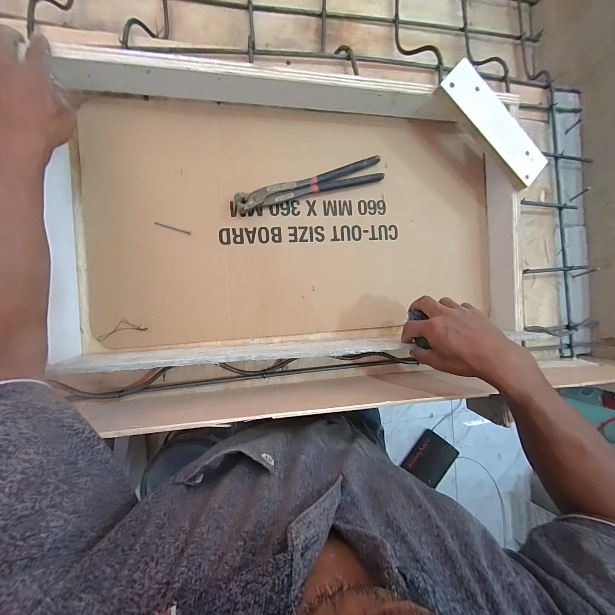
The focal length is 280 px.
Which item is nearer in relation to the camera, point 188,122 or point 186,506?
point 186,506

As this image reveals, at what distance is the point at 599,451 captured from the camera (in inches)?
11.09

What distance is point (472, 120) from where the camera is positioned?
43.3cm

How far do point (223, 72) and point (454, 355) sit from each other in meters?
0.477

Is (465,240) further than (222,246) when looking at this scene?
Yes

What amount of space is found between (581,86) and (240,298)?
2.559 feet

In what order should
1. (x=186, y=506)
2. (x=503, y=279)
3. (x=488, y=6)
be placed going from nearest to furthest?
(x=186, y=506) < (x=503, y=279) < (x=488, y=6)

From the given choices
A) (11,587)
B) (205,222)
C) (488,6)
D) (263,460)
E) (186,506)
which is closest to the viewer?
(11,587)

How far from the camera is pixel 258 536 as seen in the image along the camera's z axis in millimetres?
203

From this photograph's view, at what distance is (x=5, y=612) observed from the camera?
13.5 centimetres

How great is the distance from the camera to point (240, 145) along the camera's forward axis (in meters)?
0.446

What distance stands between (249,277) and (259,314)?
0.201ft

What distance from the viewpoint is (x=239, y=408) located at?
352mm

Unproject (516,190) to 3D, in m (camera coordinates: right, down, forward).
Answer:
(0.342, -0.191, 0.457)

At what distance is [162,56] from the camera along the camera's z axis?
36.3cm

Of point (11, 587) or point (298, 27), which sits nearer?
point (11, 587)

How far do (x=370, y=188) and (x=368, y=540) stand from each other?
1.521ft

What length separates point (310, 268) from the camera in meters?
0.457

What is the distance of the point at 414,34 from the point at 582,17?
0.311 m

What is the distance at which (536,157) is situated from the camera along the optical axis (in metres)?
0.445

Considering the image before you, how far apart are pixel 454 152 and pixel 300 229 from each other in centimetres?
32.2

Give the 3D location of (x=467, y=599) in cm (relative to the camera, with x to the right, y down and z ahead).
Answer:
(10.4, 19.0, 18.2)

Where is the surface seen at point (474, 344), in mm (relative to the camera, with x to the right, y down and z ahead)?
(186, 41, 311)
